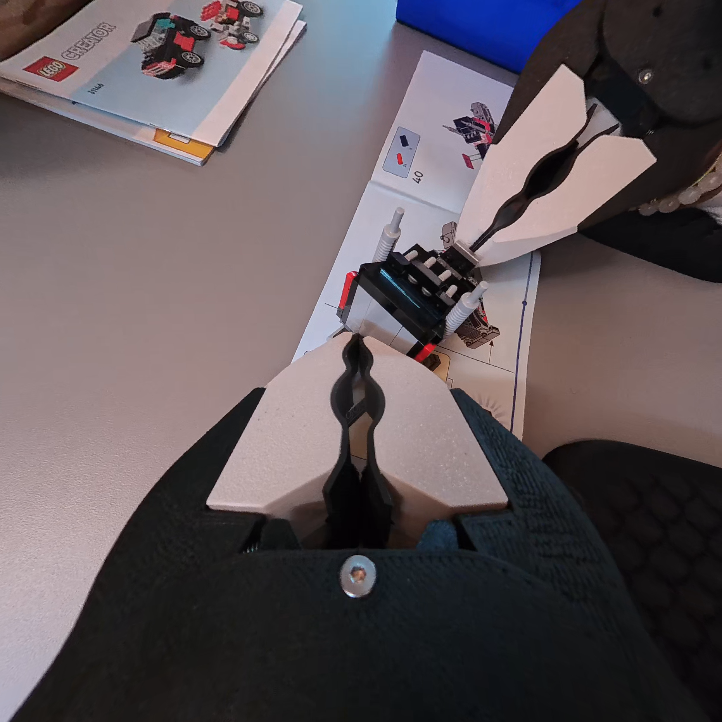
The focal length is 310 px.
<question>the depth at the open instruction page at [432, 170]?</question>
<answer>0.231 metres</answer>
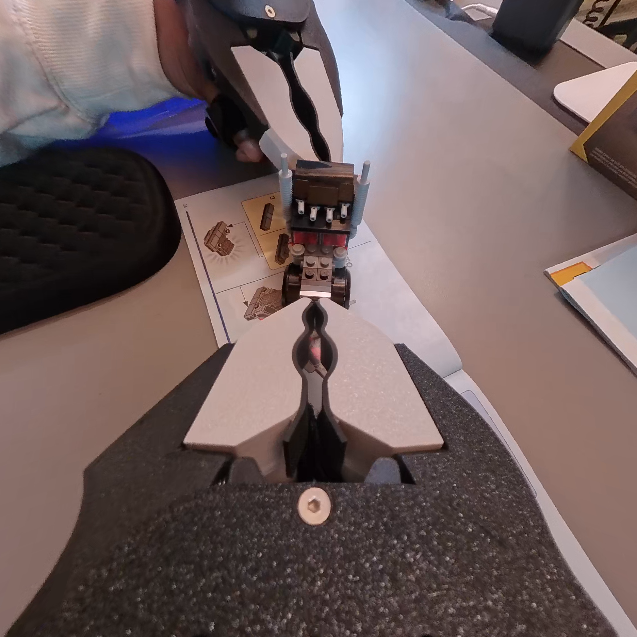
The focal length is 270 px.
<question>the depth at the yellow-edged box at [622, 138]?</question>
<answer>0.216 metres</answer>
